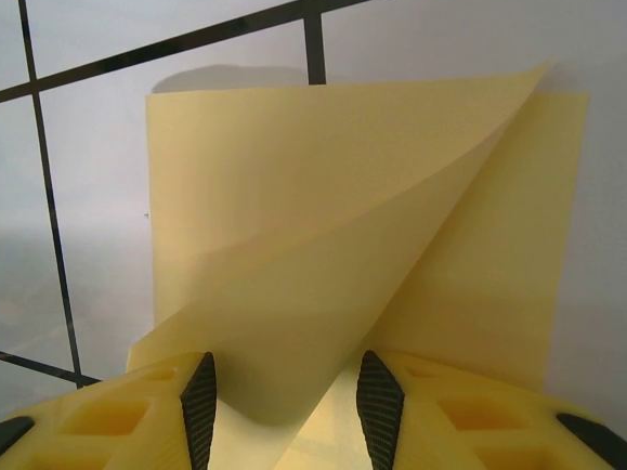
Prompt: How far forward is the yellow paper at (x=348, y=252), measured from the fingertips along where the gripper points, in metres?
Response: Still 0.008 m.

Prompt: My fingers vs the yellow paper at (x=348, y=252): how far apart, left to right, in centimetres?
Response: 1.1 cm to the right or so.

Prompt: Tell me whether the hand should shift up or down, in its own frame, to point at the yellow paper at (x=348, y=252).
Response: Move the gripper up.

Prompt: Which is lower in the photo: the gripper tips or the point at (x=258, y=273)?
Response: The gripper tips are lower in the photo.

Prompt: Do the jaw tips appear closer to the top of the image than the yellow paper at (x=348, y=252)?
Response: No.

